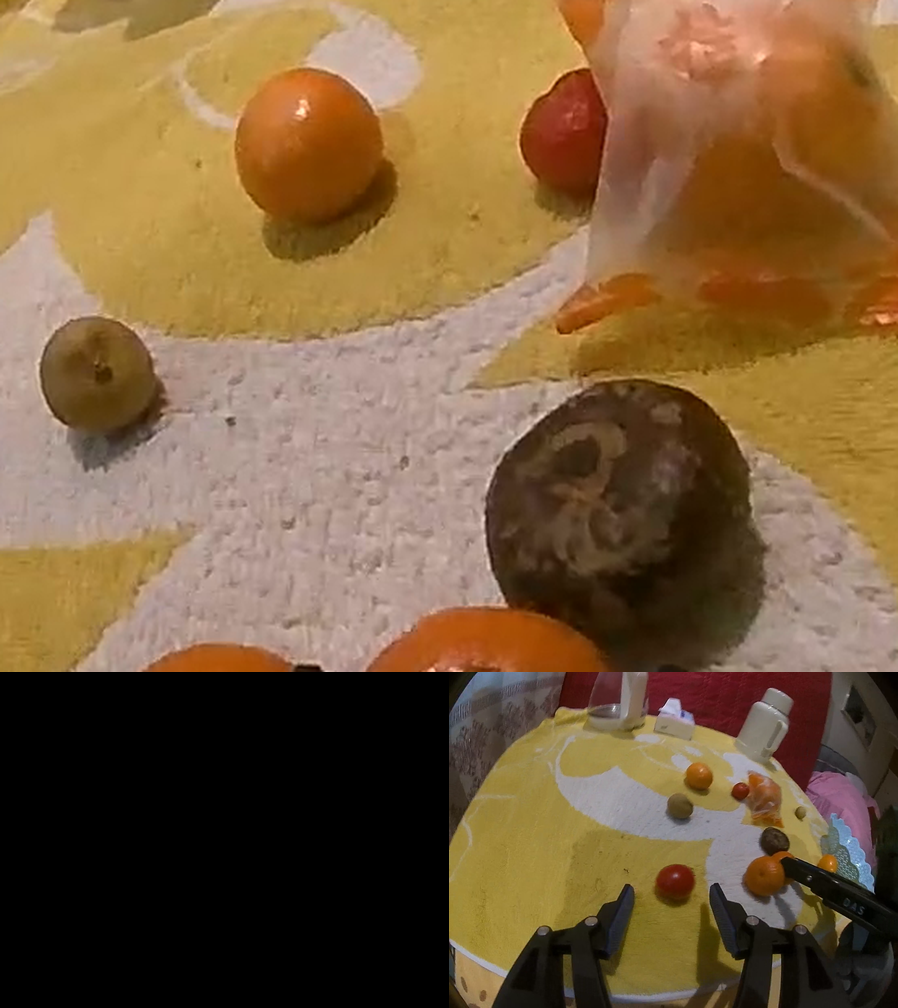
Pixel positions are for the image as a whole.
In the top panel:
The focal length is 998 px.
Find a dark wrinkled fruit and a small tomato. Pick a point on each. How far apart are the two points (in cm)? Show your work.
Dark wrinkled fruit: pixel (614, 519), depth ~ 13.5 cm
Small tomato: pixel (561, 128), depth ~ 20.4 cm
Difference across the image ~ 7.8 cm
Depth difference = 20.4 - 13.5 = 6.9 cm
Total distance = sqrt(difference across the image**2 + depth difference**2) = sqrt(7.8**2 + 6.9**2) = 10.4 cm
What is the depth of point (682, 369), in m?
0.178
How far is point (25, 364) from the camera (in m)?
0.255
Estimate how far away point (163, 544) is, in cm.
19.4
